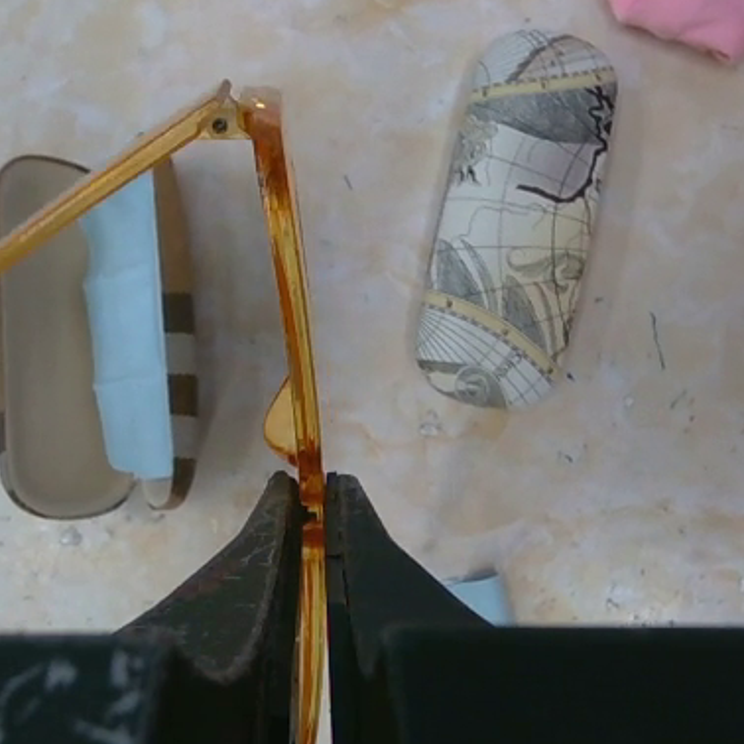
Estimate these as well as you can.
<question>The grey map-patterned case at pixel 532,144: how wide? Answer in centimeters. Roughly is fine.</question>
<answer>6</answer>
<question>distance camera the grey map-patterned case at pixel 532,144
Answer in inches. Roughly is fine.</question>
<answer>12</answer>
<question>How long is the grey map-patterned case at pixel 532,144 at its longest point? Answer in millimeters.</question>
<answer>155</answer>
